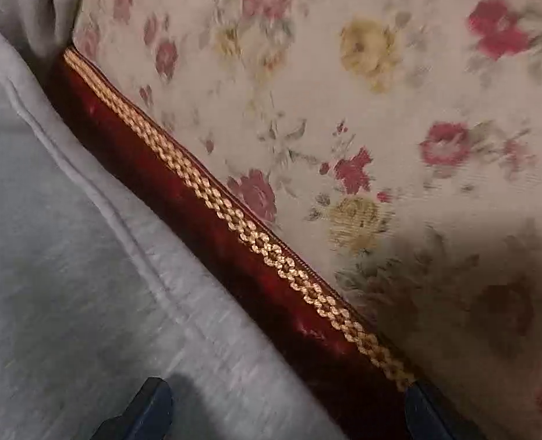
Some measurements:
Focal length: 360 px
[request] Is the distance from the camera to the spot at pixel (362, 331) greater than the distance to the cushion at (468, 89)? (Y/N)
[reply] Y
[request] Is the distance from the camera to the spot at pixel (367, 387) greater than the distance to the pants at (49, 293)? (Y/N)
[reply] Y
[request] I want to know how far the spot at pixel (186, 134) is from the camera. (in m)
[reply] Looks like 0.172 m.
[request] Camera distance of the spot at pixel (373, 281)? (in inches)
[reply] Its depth is about 5.2 in.
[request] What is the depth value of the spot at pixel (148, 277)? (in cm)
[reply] I'd estimate 13.5 cm.
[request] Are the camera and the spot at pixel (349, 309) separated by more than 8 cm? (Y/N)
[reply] Y
